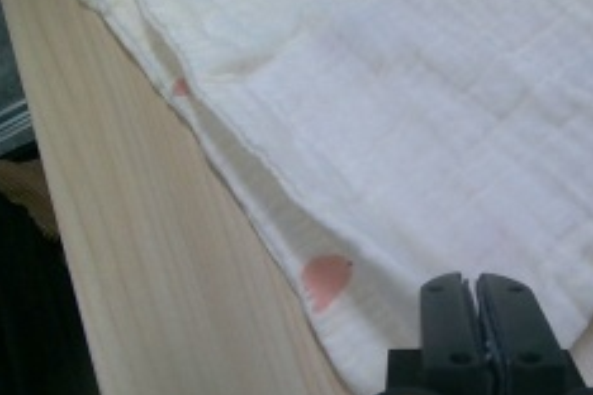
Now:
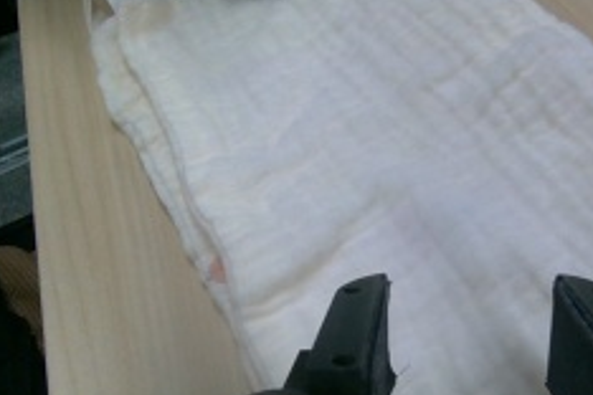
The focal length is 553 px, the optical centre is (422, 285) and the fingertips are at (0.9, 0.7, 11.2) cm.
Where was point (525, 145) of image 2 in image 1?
out of view
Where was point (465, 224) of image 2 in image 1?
[368, 27]
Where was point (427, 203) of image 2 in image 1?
[339, 18]
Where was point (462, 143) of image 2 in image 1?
out of view
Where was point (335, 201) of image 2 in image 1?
[269, 27]
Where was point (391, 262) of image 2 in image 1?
[315, 64]
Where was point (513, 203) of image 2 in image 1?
[405, 11]
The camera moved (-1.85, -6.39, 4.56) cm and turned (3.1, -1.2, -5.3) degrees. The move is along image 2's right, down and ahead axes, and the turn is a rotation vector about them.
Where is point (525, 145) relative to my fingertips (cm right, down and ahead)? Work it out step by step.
Match in image 1: out of view, so can't triangulate
Depth by eye ≈ 16.3 cm
Right of the camera = (x − centre x) × depth / focal length = (525 − 422) × 16.3 / 553 = 3.0 cm
Down from the camera = (y − centre y) × depth / focal length = (145 − 285) × 16.3 / 553 = -4.1 cm
From the fingertips = (right, down, depth) − fingertips = (3.0, -4.1, 16.3) − (0.9, 0.7, 11.2) = (2.1, -4.8, 5.1) cm
Between the fingers? no
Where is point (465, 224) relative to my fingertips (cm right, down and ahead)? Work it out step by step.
Match in image 1: (368, 27)
Lens distortion: small
With the camera's turn undone = (368, 27) rotated by (-3.1, 1.2, 5.3) degrees = (403, 60)
Disparity in y = 60 − 224 = -164 px
Pixels from centre = 60 − 285 = -225 px
Depth = (focal length × move down − pixels from centre × move ahead) / disparity = (553 × (-6.39) − (-225) × 4.56) / (-164) = (-3533.67 − (-1026)) / (-164) = -2507.67 / (-164) = 15.3 cm
Right of the camera = (x − centre x) × depth / focal length = (465 − 422) × 15.3 / 553 = 1.2 cm
Down from the camera = (y − centre y) × depth / focal length = (224 − 285) × 15.3 / 553 = -1.7 cm
From the fingertips = (right, down, depth) − fingertips = (1.2, -1.7, 15.3) − (0.9, 0.7, 11.2) = (0.3, -2.4, 4.1) cm
Between the fingers? no
